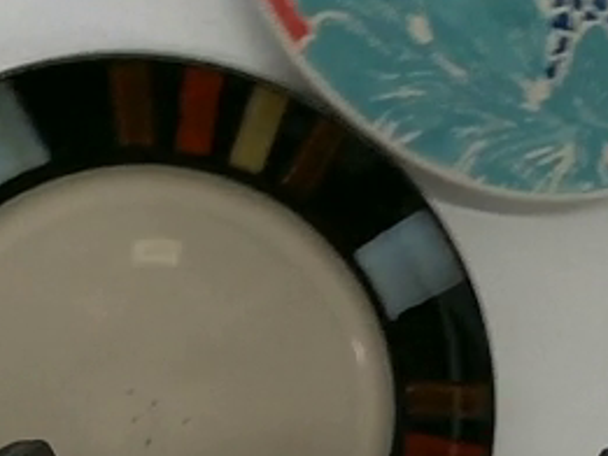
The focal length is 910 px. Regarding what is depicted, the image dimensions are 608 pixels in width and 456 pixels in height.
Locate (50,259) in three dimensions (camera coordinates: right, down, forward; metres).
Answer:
(-0.080, 0.011, 0.296)

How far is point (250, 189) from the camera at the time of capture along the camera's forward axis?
299 millimetres

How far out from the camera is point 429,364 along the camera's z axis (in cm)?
29.9

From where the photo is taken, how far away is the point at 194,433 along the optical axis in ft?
0.981

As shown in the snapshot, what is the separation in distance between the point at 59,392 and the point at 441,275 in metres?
0.129

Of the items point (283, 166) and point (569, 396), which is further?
point (569, 396)

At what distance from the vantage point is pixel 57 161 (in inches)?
11.28

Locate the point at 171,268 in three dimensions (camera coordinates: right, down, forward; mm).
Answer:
(-43, 14, 302)

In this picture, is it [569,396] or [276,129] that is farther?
[569,396]

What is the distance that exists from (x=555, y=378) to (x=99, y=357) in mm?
161

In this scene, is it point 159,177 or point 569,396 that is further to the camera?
point 569,396

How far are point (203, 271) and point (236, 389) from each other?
0.041m

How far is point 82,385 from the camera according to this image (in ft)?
0.967

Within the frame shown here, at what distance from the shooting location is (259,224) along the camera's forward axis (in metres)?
0.307

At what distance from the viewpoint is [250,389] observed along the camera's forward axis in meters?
0.304

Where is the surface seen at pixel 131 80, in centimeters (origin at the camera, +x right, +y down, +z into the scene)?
(-5.1, -4.3, 28.6)

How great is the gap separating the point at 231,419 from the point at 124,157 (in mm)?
92

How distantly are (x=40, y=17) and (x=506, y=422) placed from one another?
20.7cm

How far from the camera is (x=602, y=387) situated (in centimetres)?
32.7

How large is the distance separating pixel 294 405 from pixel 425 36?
132 millimetres

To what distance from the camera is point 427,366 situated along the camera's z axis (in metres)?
0.300
